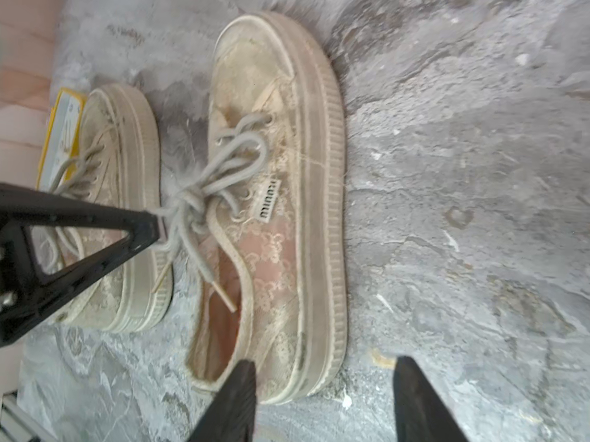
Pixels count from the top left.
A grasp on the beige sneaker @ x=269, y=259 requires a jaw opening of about 10.0 centimeters.
